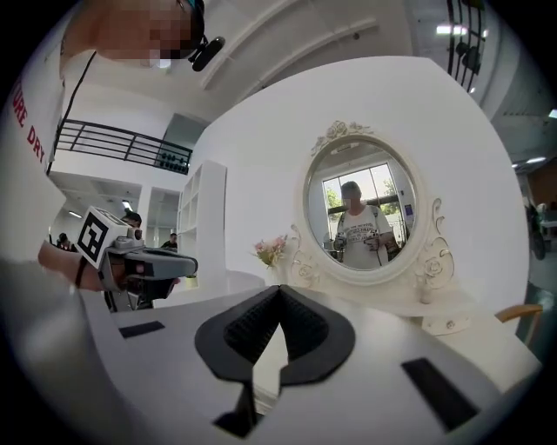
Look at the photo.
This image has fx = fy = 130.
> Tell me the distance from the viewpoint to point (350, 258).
Looks like 0.493m.
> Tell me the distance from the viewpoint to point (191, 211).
Looks like 1.186m.
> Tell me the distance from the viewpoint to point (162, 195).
Looks like 2.651m.
